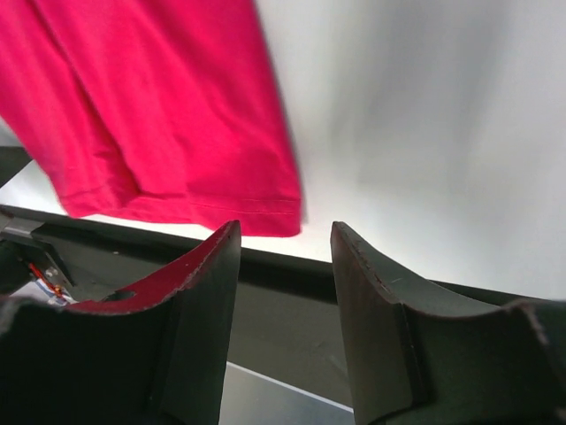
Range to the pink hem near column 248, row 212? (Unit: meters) ~0.192 meters
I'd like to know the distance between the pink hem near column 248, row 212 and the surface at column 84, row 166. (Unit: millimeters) ~150 millimeters
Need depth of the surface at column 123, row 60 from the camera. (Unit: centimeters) ~19.4 centimeters
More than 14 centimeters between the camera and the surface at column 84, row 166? yes
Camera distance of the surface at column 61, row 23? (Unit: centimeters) ~20.1 centimeters
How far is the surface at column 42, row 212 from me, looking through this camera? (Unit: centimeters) ~35.9 centimeters
